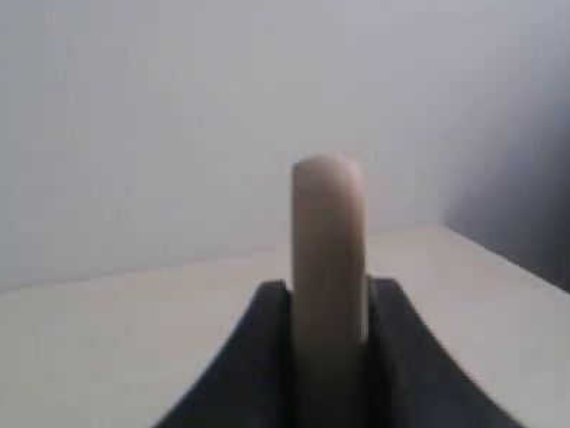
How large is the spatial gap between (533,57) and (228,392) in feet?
3.04

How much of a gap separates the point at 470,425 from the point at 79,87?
464 millimetres

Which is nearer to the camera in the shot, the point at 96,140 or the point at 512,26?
the point at 96,140

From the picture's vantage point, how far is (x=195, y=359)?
51.7cm

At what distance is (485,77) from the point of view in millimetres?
859

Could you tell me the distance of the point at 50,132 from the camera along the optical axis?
1.639ft

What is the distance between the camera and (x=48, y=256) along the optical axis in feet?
1.80

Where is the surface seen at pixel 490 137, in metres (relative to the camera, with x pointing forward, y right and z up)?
(0.937, 0.275, 0.102)

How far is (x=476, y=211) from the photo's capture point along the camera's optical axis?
1004mm

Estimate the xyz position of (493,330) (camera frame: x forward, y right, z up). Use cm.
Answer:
(67.9, 19.7, -10.8)

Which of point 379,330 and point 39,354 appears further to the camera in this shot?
point 39,354

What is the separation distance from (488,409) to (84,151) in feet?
1.57

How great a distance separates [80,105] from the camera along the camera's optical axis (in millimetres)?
504

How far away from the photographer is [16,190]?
19.84 inches

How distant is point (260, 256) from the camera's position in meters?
0.71

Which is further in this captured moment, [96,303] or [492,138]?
[492,138]

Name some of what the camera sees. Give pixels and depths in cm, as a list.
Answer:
- handle [329, 305]: 9.7 cm

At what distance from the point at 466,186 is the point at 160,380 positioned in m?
0.59
